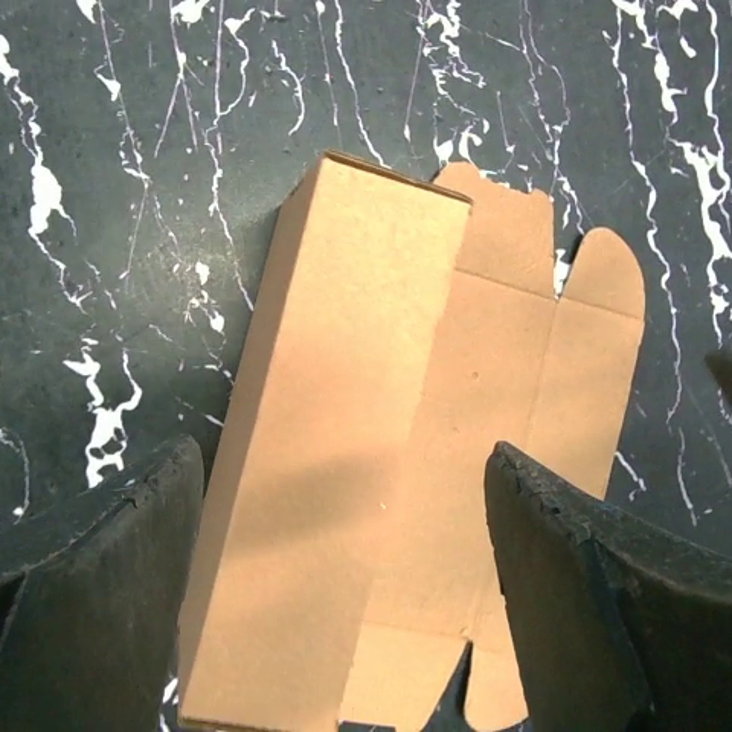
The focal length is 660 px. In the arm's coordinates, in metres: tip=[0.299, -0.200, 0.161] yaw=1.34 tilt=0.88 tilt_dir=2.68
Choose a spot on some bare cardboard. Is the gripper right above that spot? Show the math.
Bare cardboard: at (371, 224)
Where the gripper would land: (298, 426)
Error right in the image ≈ 0.022 m
Error up in the image ≈ 0.061 m
Image right, in the arm's axes = (cos(yaw), sin(yaw)) = (cos(1.34), sin(1.34)) = (0.229, 0.973)
Image up, in the arm's axes = (-sin(yaw), cos(yaw)) = (-0.973, 0.229)
Move = error right × image right + error up × image up = 0.022 × (0.229, 0.973) + 0.061 × (-0.973, 0.229) = (-0.054, 0.035) m
Goal = tip + move = (0.299, -0.200) + (-0.054, 0.035) = (0.245, -0.165) m
Length of the move = √((-0.054)² + 0.035²) = 0.064 m
Lined up (within 0.02 m)? 0.064 ≥ 0.02, so no
